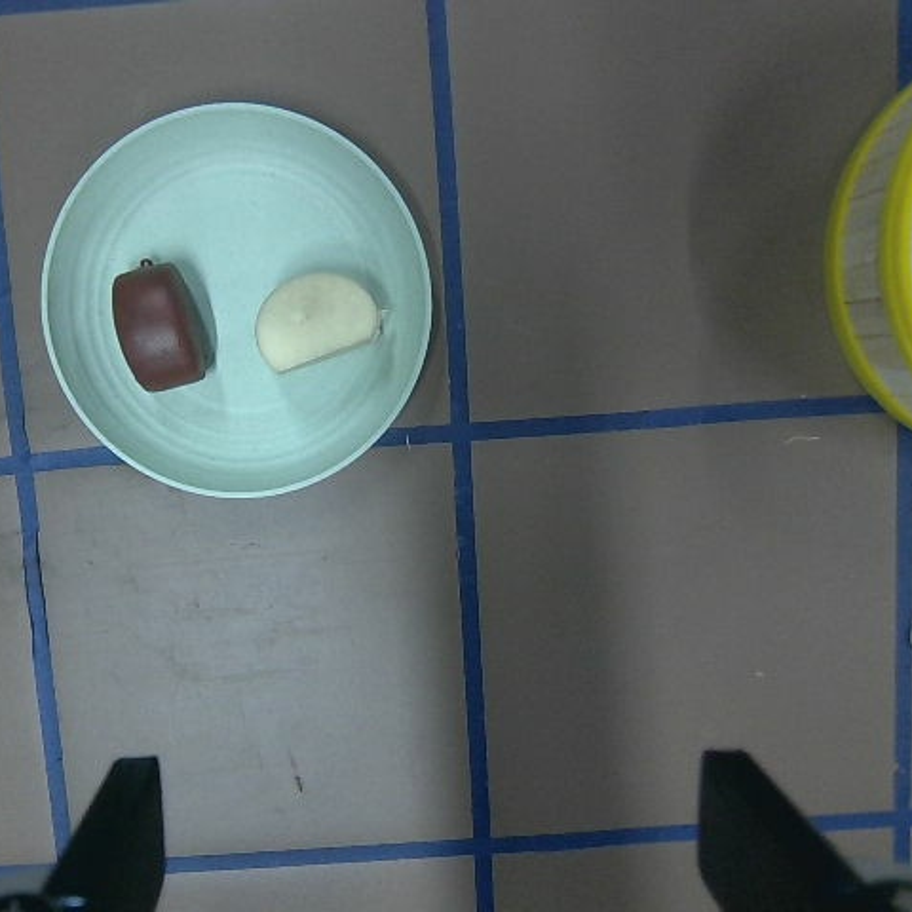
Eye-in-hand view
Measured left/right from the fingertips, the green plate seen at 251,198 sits 6.8 cm to the left.
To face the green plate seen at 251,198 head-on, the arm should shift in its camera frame up.
